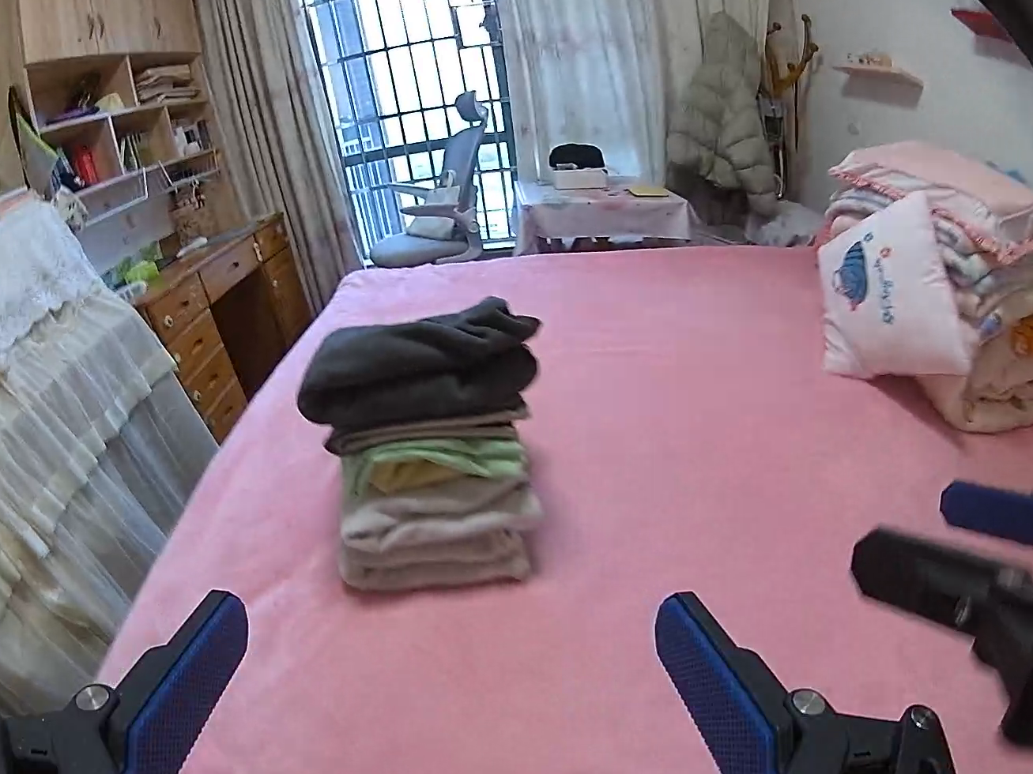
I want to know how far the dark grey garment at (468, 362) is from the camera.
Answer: 43.5 cm.
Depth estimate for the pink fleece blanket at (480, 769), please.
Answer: 38.7 cm.
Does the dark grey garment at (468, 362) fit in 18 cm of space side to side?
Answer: Yes.
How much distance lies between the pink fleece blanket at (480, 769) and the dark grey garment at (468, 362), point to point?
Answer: 38.0 cm.
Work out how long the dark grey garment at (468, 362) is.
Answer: 21.1 cm.
